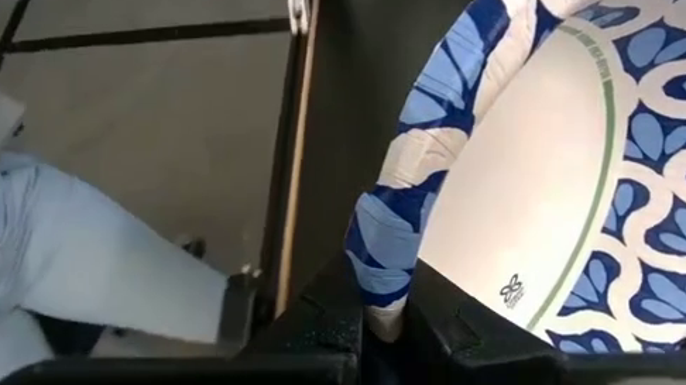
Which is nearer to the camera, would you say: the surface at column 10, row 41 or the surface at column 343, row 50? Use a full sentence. Checking the surface at column 10, row 41 against the surface at column 343, row 50, the one with less depth is the surface at column 343, row 50.
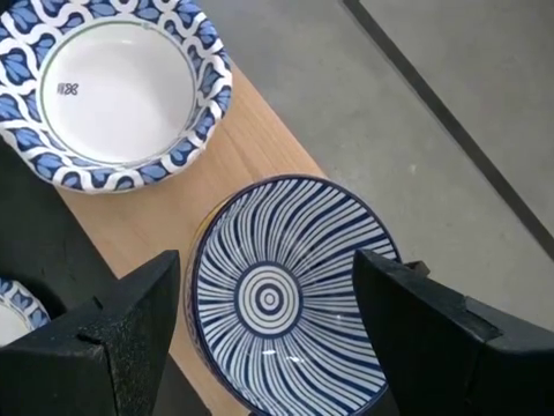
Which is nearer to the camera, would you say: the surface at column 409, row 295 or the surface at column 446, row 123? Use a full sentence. Checking the surface at column 409, row 295 against the surface at column 446, row 123, the one with less depth is the surface at column 409, row 295.
